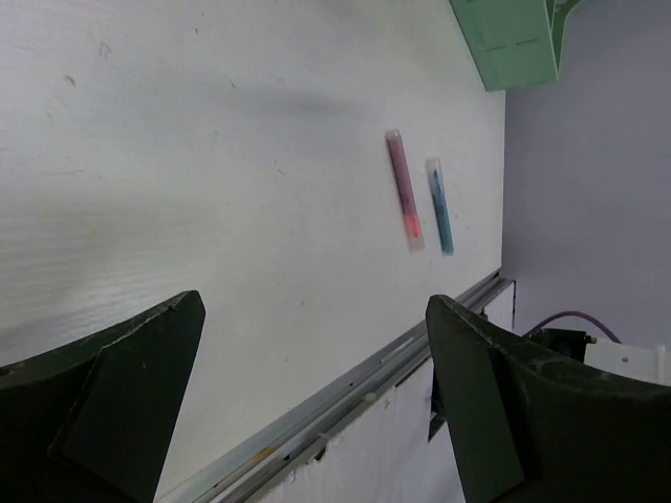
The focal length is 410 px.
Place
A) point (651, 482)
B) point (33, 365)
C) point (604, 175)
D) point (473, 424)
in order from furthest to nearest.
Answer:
point (604, 175) → point (473, 424) → point (33, 365) → point (651, 482)

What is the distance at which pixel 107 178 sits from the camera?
16.5cm

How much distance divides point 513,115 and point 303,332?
641mm

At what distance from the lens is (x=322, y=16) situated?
10.57 inches

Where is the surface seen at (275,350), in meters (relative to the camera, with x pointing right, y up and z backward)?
(-0.033, -0.059, -0.256)

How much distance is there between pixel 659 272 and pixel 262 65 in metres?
0.717

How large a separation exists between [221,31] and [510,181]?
66.6 centimetres

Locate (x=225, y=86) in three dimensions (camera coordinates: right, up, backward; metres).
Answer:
(-0.052, 0.087, -0.210)

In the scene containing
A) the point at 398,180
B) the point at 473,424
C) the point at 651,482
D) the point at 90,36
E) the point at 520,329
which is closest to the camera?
the point at 651,482

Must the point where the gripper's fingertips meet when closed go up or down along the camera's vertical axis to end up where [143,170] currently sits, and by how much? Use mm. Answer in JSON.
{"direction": "up", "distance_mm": 54}

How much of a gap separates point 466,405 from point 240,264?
0.493 feet

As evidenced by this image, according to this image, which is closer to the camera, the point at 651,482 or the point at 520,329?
the point at 651,482

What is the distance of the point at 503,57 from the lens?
50.7 cm

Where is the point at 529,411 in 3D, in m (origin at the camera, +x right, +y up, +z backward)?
(0.037, -0.028, -0.074)

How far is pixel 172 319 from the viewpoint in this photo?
0.124 metres

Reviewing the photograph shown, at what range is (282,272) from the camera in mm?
256

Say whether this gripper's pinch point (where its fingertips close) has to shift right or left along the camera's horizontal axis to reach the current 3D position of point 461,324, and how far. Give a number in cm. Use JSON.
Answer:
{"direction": "right", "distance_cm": 4.2}

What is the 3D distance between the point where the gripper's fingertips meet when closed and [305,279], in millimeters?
126

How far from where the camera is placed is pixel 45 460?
0.229ft

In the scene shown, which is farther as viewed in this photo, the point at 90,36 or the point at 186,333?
the point at 90,36

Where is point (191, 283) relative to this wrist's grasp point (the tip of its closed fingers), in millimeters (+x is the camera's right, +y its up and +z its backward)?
(-62, 3, -53)

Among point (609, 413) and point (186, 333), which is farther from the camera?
point (186, 333)

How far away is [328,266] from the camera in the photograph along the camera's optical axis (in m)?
0.295

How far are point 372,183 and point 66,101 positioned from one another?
230 millimetres

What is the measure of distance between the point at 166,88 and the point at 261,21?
7.8 cm

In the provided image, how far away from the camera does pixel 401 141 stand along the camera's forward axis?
358 mm

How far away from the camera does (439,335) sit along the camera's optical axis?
0.437 feet
